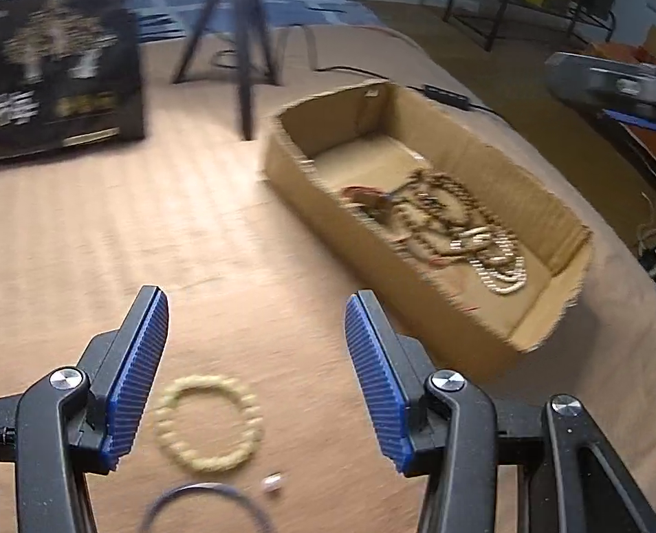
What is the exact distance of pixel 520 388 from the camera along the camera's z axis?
11.61 inches

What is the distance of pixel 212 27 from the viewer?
0.565 meters

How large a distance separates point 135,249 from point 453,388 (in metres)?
0.266

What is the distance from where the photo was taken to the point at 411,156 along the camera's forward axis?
42.1 cm

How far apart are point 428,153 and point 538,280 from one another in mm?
168

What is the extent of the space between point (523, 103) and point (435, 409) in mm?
1610

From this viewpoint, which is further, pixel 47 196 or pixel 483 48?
pixel 483 48

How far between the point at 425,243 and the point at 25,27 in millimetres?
379

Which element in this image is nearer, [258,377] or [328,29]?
[258,377]

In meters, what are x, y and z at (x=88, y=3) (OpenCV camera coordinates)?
(-0.190, -0.210, 0.254)

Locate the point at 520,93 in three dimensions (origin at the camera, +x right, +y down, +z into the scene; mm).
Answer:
(783, -628, 1444)

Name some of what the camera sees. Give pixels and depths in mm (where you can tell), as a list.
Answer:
- cream bead bracelet (208, 422)
- tripod (243, 45): 356 mm
- small pale bead (274, 483): 218 mm
- cardboard box (397, 252): 260 mm
- black printed bag (23, 77): 263 mm

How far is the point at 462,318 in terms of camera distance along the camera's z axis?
0.816 feet

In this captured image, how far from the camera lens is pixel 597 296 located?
0.372 metres

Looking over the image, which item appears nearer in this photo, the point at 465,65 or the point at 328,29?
the point at 328,29

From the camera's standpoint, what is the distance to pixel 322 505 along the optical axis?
0.220 meters

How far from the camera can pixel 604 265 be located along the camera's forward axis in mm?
405

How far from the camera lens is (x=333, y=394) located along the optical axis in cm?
26.3
